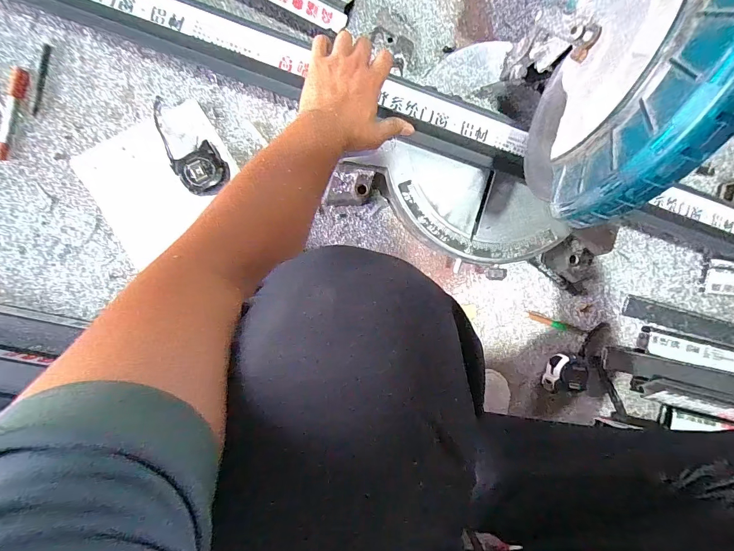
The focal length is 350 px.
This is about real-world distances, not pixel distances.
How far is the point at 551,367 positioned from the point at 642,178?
0.474 meters

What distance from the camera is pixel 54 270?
1.805 feet

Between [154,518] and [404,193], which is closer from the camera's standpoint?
[154,518]

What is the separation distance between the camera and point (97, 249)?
553mm

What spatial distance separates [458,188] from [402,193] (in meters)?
0.088

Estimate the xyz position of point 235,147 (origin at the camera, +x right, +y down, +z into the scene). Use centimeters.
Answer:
(-21.4, -20.9, 56.8)

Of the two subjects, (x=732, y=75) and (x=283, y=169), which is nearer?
(x=732, y=75)

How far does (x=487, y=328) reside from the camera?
63.7 cm

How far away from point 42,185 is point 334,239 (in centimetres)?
45.6

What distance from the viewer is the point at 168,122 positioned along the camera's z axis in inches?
21.27

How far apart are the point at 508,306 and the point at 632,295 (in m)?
0.242

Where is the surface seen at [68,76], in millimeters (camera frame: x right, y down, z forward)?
(-455, -304, 530)

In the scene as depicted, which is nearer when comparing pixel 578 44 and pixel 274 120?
pixel 578 44

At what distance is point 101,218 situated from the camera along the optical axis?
0.556 metres

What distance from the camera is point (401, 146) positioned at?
51.7 centimetres

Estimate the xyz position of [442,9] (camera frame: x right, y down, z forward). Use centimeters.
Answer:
(12.8, -44.9, 58.7)

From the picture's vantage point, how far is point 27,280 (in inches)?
21.77

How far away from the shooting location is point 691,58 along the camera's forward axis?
0.219m

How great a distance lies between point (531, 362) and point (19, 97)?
94.8 centimetres

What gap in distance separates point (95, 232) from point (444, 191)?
55.3 cm

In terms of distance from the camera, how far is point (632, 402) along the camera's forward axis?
0.674 meters

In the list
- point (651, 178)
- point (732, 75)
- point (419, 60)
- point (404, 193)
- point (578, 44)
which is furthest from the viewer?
point (419, 60)

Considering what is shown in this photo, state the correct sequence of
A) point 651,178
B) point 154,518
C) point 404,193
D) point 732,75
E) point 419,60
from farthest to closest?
point 419,60, point 404,193, point 651,178, point 732,75, point 154,518
